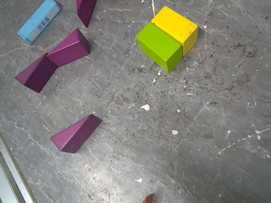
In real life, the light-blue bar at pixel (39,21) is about nine centimetres long.
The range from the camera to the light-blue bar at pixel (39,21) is thirty-one centimetres.
